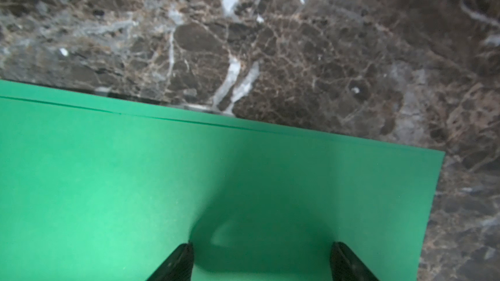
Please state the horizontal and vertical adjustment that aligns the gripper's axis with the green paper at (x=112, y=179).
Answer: Left 71 mm and up 30 mm
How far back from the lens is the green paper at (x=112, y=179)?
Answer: 94 mm
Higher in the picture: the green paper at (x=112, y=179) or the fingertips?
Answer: The green paper at (x=112, y=179)
